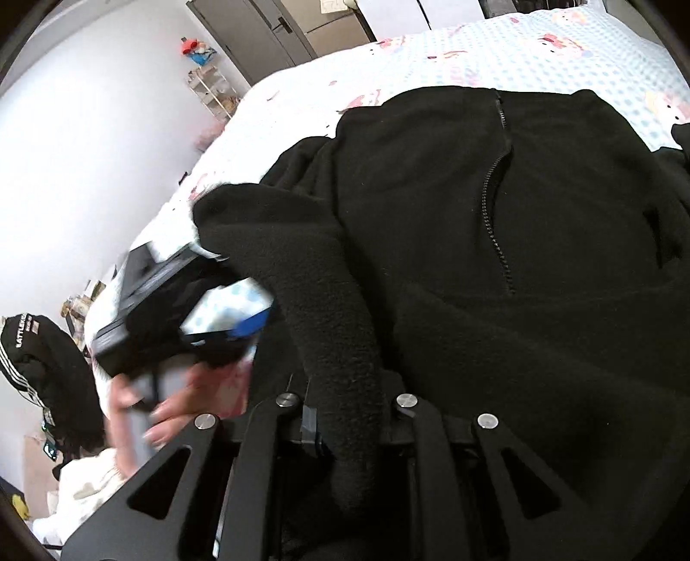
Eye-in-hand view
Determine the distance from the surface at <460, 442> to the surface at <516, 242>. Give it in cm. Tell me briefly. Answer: I get 19.8 centimetres.
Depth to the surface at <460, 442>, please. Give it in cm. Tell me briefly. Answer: The depth is 6.7 centimetres.
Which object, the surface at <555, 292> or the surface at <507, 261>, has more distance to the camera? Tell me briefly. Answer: The surface at <507, 261> is further.
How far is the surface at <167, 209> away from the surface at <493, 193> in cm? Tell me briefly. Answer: That's roughly 101.7 centimetres.
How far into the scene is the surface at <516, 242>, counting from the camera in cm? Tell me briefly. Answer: About 19.9 centimetres.
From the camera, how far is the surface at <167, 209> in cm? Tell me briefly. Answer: Approximately 81.5 centimetres.
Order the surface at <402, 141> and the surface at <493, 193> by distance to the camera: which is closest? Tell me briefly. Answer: The surface at <493, 193> is closer.
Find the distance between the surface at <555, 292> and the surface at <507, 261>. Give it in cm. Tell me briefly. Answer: Straight line: 5.2 centimetres.
